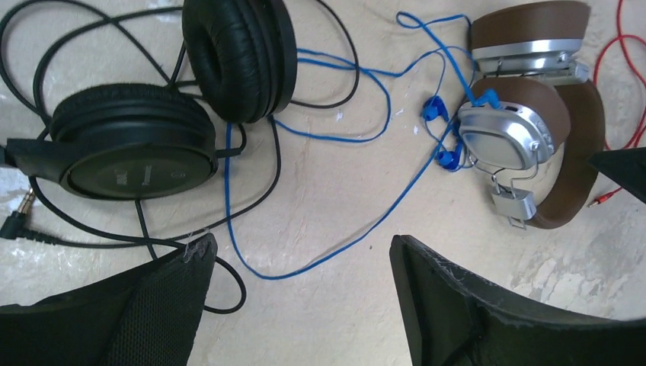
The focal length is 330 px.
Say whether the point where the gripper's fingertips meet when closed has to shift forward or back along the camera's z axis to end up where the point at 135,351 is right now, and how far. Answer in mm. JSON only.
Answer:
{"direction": "back", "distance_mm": 63}

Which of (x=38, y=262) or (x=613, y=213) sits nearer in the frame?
(x=38, y=262)

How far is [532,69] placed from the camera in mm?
242

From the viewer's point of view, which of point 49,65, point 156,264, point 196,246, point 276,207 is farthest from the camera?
point 276,207

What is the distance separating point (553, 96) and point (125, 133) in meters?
0.27

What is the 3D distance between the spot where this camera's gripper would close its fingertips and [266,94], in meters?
0.07

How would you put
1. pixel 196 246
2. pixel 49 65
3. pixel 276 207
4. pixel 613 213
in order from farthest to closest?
1. pixel 613 213
2. pixel 276 207
3. pixel 49 65
4. pixel 196 246

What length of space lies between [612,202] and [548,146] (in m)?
0.28

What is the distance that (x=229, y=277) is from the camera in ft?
0.72

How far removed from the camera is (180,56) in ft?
0.62

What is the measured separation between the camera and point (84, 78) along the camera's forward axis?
0.567ft

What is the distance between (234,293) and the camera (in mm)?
223

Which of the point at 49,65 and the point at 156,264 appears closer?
the point at 156,264

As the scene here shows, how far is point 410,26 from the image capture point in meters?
0.24

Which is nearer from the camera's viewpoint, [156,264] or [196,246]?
[156,264]

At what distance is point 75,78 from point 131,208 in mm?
75

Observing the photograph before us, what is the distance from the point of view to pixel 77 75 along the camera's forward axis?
17.1 centimetres

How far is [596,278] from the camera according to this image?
16.84 inches

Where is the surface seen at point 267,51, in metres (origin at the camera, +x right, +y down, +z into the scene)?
(-0.027, -0.059, 0.144)

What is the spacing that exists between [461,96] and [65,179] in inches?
11.16

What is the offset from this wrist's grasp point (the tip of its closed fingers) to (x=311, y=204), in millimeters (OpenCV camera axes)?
(-4, -11, 91)

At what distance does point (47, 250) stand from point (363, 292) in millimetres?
211

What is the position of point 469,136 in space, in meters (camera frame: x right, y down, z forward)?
(0.115, -0.040, 0.264)

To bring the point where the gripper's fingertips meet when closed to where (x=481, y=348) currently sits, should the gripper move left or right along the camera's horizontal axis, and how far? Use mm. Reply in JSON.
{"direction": "right", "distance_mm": 43}

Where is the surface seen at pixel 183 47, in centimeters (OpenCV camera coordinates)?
(-8.4, -8.0, 18.9)

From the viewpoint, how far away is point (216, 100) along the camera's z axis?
0.17 meters

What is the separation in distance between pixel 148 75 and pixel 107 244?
0.329 ft
